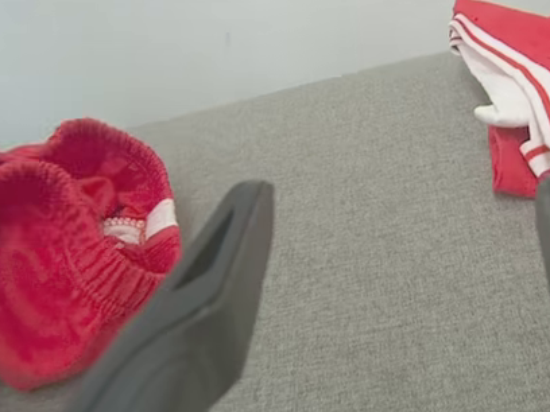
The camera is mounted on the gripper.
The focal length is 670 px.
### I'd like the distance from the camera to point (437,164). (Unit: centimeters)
approx. 29.5 centimeters

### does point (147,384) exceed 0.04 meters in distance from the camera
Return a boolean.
true

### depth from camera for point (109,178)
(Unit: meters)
approx. 0.317 meters

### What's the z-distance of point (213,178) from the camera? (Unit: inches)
approx. 13.9 inches

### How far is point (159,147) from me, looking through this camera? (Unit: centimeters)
approx. 41.5 centimeters

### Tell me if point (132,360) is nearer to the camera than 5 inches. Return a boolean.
true

